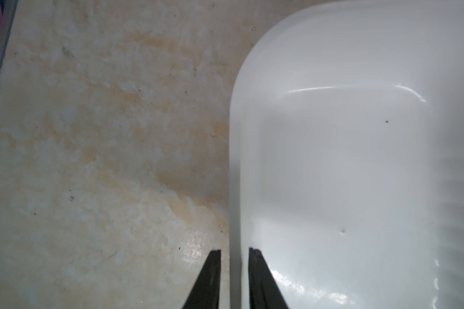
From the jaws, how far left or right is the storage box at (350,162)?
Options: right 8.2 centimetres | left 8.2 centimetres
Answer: right 8.2 centimetres
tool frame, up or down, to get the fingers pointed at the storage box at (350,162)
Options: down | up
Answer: up
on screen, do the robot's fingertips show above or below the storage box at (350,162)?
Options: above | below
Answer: below
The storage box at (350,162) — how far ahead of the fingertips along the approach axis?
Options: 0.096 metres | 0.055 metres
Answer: 0.055 metres
